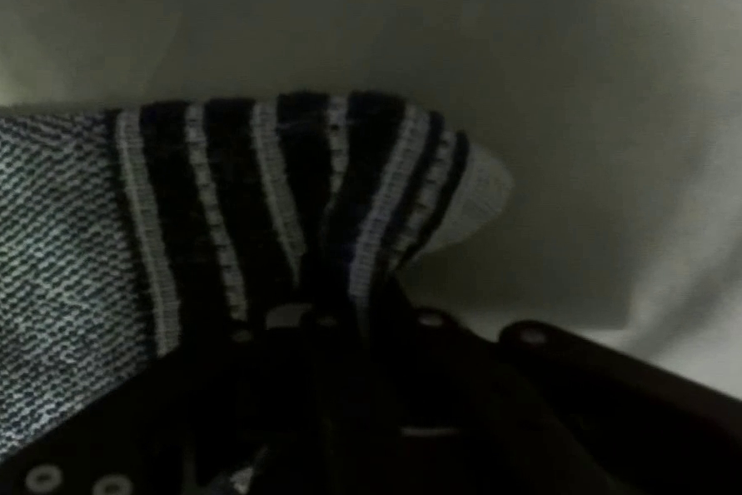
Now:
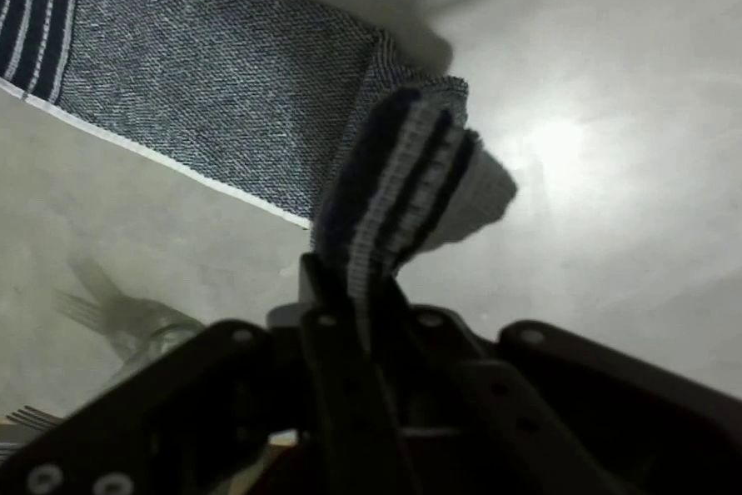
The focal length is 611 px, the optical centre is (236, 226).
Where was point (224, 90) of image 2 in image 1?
out of view
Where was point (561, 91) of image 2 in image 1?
out of view
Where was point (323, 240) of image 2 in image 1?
moved
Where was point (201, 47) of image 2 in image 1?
out of view
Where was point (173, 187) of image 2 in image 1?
out of view
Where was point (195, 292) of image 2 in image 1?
out of view
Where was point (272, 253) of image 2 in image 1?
out of view
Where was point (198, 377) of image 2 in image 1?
on the gripper
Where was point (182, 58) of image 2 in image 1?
out of view
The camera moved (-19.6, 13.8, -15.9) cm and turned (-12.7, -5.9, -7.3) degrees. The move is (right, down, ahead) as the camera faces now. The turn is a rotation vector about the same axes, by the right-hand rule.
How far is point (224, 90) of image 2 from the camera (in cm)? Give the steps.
In image 1: out of view, so can't triangulate
Depth ~ 44.1 cm
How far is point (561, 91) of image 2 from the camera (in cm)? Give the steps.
In image 1: out of view, so can't triangulate
Depth ~ 37.1 cm
